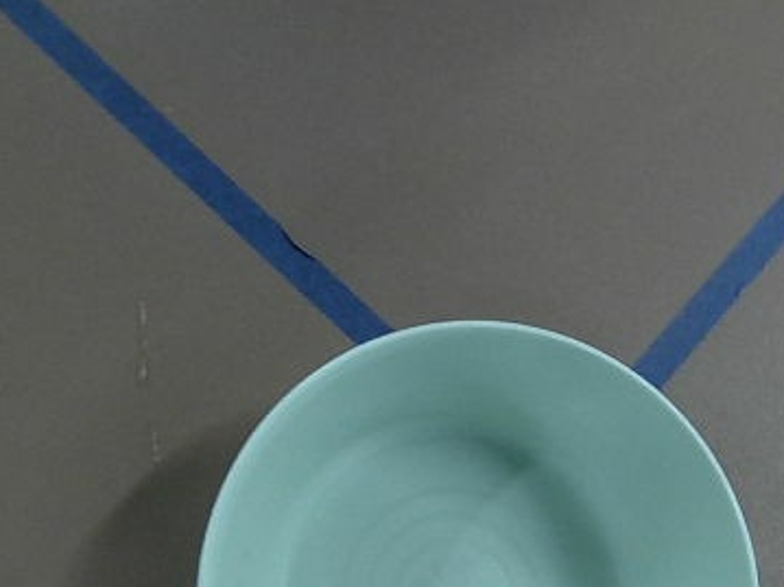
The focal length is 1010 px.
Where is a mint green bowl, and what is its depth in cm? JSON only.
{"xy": [479, 546], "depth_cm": 25.5}
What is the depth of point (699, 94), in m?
0.299
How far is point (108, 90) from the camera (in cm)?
27.8
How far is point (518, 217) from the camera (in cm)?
28.3
